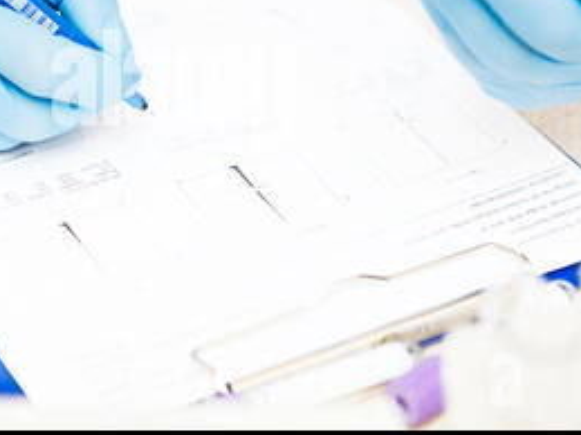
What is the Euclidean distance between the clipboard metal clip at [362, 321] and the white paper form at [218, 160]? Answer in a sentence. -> The Euclidean distance from the clipboard metal clip at [362, 321] to the white paper form at [218, 160] measures 7.7 cm.
